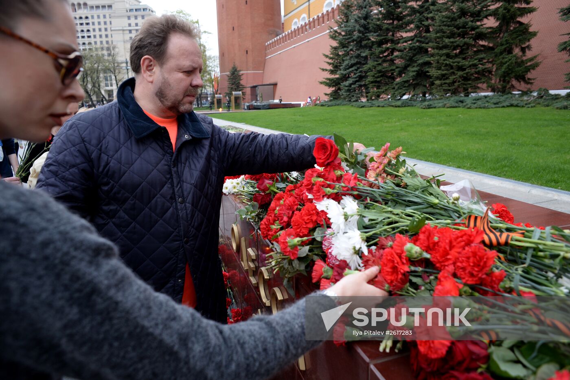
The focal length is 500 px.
- the orange t-shirt near (189, 282) distance from lens (meters): 1.30
- the man in dark quilted jacket near (162, 168) range from camera (meters): 1.23
- depth at point (110, 204) (meters): 1.21
- the red carnation near (395, 264) z-depth (meters): 0.83
- farther from viewpoint point (88, 133) vs the orange and black st george ribbon near (489, 231): point (88, 133)
- lens-to-quilted jacket collar near (146, 122) distance (meters): 1.23
- point (93, 173) depth (from camera) (meters): 1.19
- distance camera to point (139, 181) (meters): 1.21
